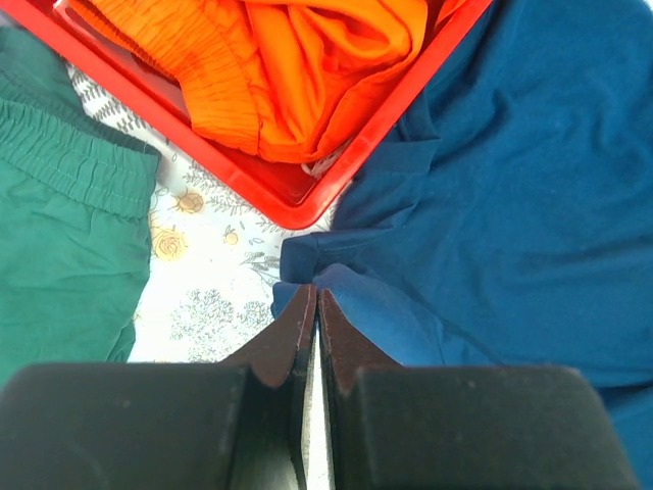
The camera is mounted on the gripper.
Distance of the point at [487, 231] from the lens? 0.331 m.
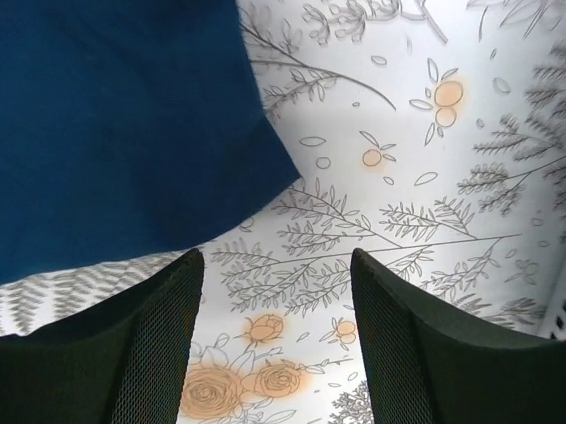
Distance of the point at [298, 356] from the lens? 0.223 m.
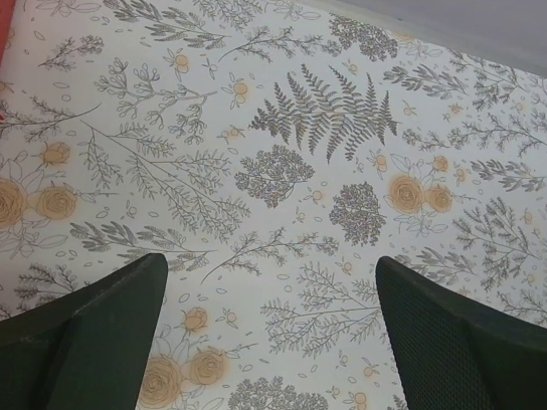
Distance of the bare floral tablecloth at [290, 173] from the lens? 0.366 m.
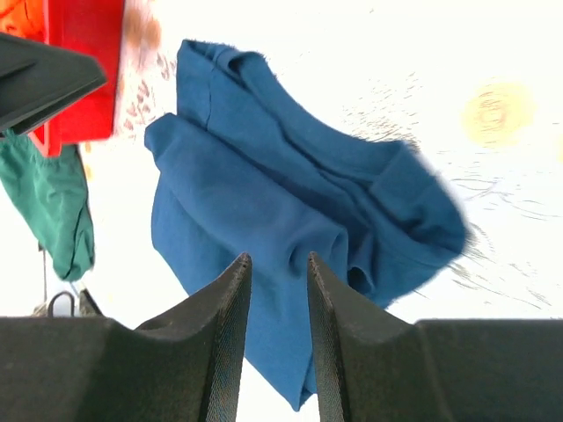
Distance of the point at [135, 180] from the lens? 0.423 m.
